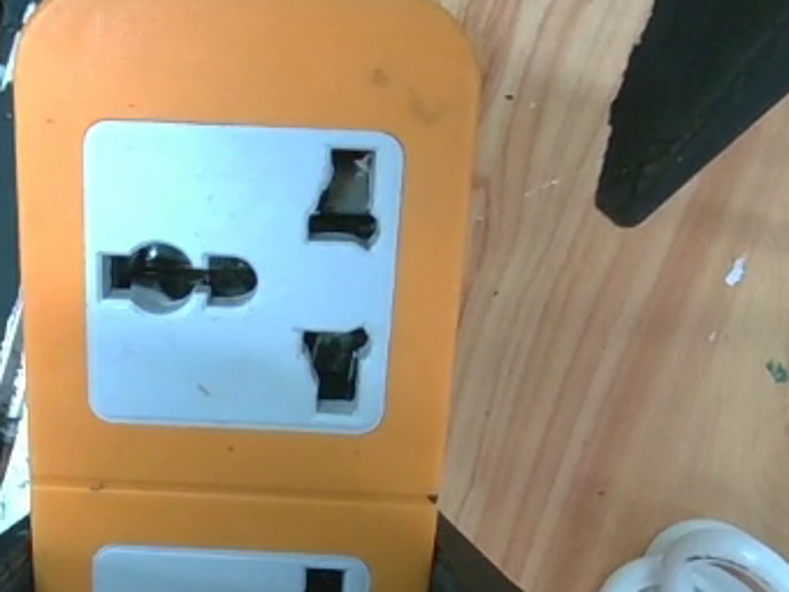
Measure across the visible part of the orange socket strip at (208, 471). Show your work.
Physical size ≈ 4.7 cm
Endpoints: (33, 471), (439, 471)
Apparent size = 439 − 33 = 406 px
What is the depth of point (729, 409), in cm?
23.5
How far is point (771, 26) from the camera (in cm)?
9.7
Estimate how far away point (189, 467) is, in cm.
11.6
